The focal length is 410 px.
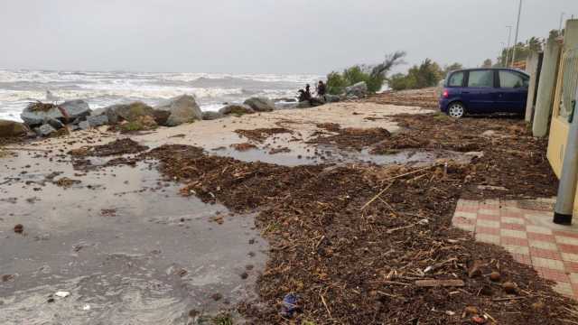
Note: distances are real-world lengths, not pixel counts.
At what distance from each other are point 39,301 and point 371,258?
307 cm

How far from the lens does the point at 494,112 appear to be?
13133 millimetres

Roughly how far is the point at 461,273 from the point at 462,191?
8.12ft

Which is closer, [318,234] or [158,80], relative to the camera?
[318,234]

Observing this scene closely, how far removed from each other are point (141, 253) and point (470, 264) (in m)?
3.43

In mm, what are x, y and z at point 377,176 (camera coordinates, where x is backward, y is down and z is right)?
(-6480, 223, 1405)

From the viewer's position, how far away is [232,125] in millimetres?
14484

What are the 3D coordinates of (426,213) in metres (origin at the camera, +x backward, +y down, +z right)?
(-4.96, 0.62, 1.68)

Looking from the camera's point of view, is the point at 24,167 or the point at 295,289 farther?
the point at 24,167

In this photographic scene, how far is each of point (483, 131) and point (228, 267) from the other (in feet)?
29.2

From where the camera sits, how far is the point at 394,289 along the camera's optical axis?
3.35 metres

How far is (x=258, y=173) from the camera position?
7285 millimetres

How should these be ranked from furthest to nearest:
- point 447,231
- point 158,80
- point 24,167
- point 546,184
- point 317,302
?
point 158,80
point 24,167
point 546,184
point 447,231
point 317,302

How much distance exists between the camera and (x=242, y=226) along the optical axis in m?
5.34

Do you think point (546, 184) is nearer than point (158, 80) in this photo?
Yes

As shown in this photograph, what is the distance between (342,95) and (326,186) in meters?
22.9

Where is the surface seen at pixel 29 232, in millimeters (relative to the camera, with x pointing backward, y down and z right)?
(-5242, 904, -3352)

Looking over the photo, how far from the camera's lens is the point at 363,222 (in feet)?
15.9

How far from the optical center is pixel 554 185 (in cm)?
588

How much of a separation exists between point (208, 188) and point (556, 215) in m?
4.89

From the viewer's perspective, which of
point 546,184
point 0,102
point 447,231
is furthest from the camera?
point 0,102

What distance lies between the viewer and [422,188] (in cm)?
585

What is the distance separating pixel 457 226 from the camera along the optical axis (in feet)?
14.8
